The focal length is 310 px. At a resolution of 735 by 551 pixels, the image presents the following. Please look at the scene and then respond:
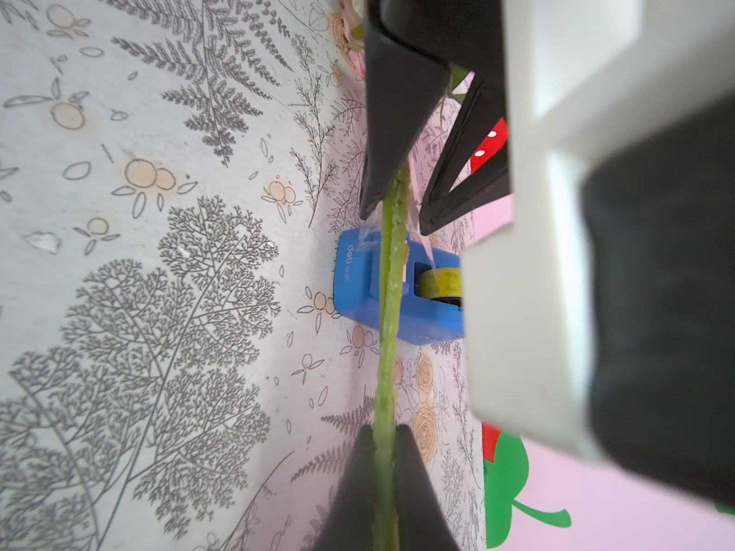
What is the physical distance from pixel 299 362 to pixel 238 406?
35 mm

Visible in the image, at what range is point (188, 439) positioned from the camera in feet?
0.402

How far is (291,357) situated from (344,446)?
0.060m

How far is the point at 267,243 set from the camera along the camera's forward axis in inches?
6.37

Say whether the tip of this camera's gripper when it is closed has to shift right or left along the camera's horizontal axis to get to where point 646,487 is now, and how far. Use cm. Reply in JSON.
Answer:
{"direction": "right", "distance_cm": 23.6}

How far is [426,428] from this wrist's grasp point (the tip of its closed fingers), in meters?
0.162

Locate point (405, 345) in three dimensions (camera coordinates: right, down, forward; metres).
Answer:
(0.030, 0.050, 0.237)

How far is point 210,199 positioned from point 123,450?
3.69 inches

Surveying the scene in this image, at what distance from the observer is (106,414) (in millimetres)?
107

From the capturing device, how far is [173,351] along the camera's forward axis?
12.4 centimetres

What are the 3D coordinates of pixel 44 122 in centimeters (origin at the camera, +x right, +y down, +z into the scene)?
(-10.5, -4.7, 10.7)

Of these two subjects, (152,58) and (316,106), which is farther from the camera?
(316,106)

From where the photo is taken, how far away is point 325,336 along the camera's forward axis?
0.593 ft

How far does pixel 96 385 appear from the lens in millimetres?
106

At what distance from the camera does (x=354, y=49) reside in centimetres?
25.0

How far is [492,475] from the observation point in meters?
0.334

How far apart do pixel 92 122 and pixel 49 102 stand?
1.1 centimetres

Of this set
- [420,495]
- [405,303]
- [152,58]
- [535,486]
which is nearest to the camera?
[420,495]

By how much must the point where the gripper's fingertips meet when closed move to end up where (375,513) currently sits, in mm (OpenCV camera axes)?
(-4, 5, -19)

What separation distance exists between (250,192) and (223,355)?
0.074 metres

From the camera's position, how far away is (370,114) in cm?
9.3

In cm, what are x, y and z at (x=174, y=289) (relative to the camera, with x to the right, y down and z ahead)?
(-7.6, 0.5, 12.7)

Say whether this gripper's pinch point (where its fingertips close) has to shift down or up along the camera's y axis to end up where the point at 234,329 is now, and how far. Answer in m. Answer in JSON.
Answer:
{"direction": "up", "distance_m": 0.027}

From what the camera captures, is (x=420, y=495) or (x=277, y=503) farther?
(x=277, y=503)

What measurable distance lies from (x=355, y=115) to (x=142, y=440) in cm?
22.1

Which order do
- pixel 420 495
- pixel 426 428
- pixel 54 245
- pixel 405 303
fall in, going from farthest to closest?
pixel 426 428, pixel 405 303, pixel 54 245, pixel 420 495

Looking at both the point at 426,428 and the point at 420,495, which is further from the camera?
the point at 426,428
